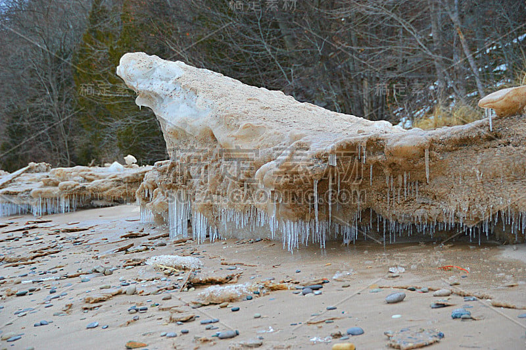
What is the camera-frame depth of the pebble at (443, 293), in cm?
215.0
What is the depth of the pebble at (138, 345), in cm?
190.1
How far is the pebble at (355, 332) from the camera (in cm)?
178.3
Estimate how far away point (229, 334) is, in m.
1.911
